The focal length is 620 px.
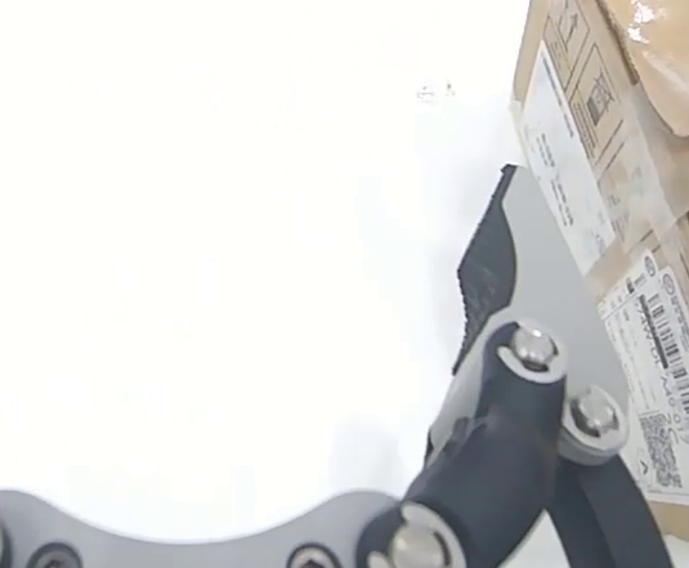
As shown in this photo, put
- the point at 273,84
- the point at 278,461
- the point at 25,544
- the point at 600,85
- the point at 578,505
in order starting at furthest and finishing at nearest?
1. the point at 273,84
2. the point at 278,461
3. the point at 600,85
4. the point at 578,505
5. the point at 25,544

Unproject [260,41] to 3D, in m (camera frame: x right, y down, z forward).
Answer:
(-0.057, -0.176, 0.434)

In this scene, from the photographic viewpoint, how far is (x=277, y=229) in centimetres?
40.1

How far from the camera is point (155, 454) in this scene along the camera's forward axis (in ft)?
1.234

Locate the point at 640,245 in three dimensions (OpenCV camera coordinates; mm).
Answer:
(107, -16, 254)

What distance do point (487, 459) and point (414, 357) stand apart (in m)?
0.292

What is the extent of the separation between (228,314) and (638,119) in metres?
0.248

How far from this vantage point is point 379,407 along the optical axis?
0.373 metres

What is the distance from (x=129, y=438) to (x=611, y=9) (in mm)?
331

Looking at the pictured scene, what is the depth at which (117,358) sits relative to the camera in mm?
390

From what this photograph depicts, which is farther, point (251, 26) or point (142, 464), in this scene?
point (251, 26)

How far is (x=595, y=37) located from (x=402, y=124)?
0.176m

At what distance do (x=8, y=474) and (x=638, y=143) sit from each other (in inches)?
15.08

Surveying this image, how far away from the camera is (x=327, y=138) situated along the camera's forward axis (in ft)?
1.351

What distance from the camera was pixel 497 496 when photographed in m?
0.083

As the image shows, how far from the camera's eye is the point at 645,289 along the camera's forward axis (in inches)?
10.17

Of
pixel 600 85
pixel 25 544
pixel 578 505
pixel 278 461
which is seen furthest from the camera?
pixel 278 461

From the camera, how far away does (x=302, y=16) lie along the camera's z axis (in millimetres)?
436

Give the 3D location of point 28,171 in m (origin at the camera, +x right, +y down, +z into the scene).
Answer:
(-0.235, -0.079, 0.427)

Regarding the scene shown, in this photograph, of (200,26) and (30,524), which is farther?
(200,26)

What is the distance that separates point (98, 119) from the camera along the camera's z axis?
43.3 cm

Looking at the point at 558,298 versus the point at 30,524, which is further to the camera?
the point at 558,298

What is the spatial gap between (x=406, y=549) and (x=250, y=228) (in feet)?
1.128
